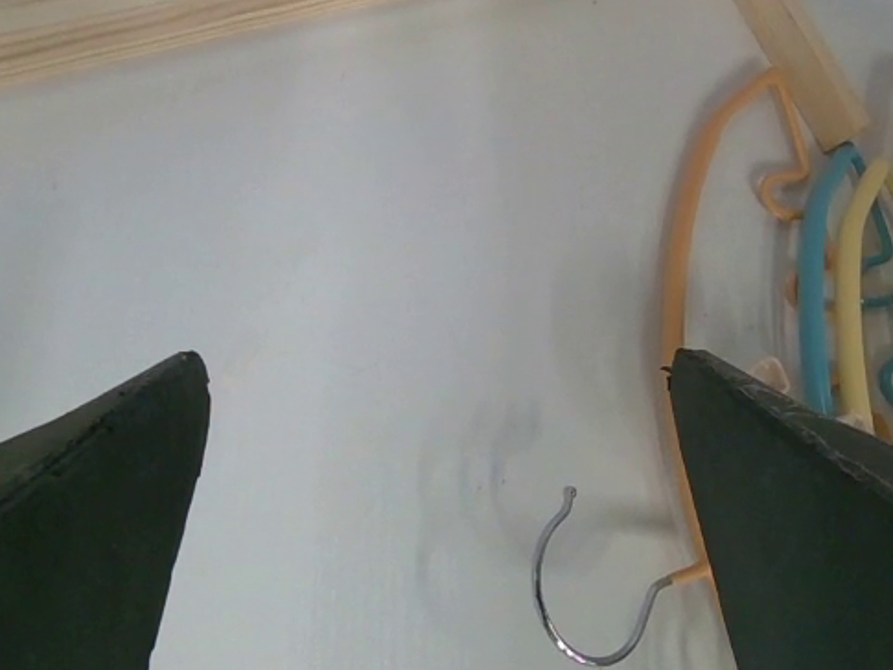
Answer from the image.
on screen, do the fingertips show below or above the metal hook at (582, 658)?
above
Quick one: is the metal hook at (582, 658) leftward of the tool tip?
no
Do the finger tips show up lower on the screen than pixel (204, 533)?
no
